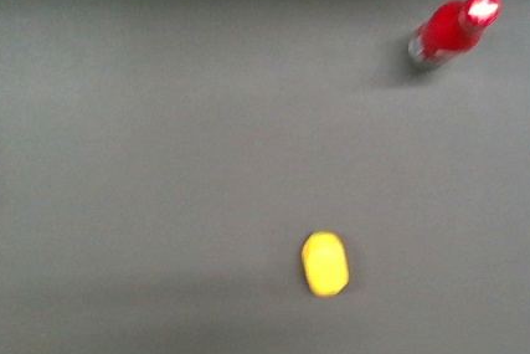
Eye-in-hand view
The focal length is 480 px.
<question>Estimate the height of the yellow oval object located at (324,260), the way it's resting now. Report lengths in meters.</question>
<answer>The yellow oval object located at (324,260) stands 0.040 m high.</answer>
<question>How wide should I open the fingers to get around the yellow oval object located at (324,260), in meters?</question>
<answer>For the yellow oval object located at (324,260), the width is 0.053 m.</answer>
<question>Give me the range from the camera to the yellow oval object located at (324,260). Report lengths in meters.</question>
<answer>The yellow oval object located at (324,260) has a depth from the camera of 0.573 m.</answer>
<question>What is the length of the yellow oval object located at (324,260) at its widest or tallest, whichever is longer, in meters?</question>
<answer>Based on the photo, the length of the yellow oval object located at (324,260) is estimated at 0.079 m.</answer>
